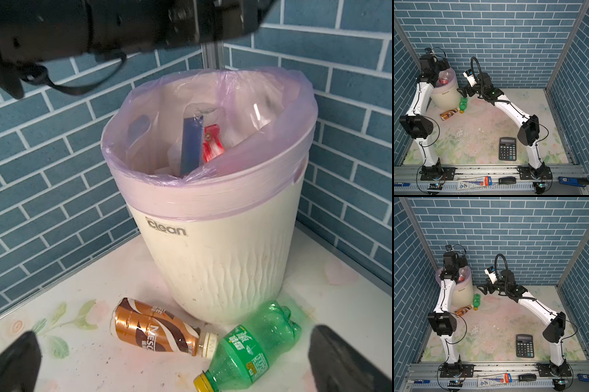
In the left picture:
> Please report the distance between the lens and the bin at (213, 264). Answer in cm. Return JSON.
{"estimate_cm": 33.5}
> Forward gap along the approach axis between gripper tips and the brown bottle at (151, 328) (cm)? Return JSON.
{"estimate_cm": 21.6}
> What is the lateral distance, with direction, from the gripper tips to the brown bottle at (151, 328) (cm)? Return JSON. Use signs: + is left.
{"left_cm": 2.7}
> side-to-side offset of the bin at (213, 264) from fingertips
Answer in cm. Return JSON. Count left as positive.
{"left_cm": -5.5}
